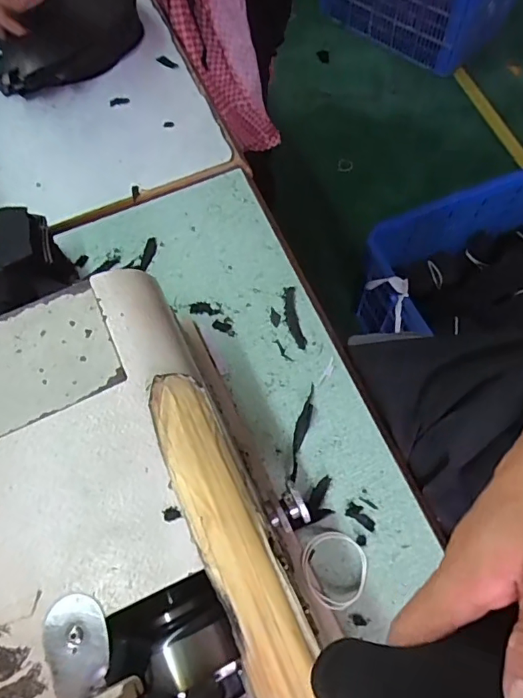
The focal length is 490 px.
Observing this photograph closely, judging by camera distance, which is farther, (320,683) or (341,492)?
(341,492)

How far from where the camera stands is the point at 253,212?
0.562m

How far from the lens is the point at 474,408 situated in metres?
0.438

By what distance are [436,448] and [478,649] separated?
243 millimetres

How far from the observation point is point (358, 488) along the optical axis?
436 millimetres

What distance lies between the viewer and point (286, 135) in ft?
4.956

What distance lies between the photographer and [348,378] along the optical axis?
48.0 centimetres

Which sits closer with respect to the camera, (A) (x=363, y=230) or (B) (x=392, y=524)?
(B) (x=392, y=524)

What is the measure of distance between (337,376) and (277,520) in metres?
0.158

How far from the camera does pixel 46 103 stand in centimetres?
63.3

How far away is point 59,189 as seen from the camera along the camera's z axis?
583mm

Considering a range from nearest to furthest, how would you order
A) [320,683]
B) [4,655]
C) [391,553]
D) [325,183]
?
[320,683], [4,655], [391,553], [325,183]

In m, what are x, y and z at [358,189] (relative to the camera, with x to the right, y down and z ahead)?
(0.295, -0.484, 1.519)

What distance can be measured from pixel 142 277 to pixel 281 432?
0.626 feet

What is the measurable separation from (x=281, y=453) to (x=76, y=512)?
0.662 ft

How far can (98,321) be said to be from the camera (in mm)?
354

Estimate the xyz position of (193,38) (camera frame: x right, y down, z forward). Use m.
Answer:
(-0.096, -0.435, 0.702)

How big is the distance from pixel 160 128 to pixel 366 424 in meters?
0.434

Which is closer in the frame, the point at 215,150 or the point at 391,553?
the point at 391,553

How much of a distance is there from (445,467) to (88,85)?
621 millimetres

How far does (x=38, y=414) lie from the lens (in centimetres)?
32.8

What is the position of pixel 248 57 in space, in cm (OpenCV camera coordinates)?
(-1.9, -42.5, 73.1)

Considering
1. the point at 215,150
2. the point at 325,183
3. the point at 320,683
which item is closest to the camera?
the point at 320,683
